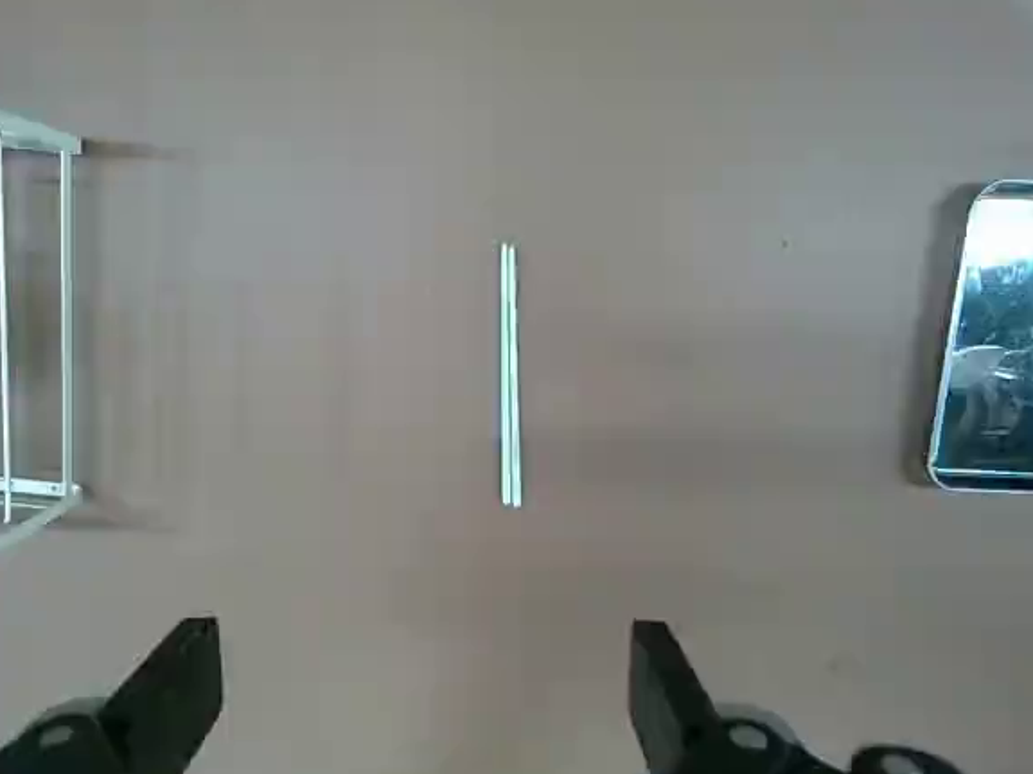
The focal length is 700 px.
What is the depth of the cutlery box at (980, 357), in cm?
60.4
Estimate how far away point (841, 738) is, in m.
0.663
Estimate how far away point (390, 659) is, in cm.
65.1
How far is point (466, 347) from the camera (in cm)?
60.4
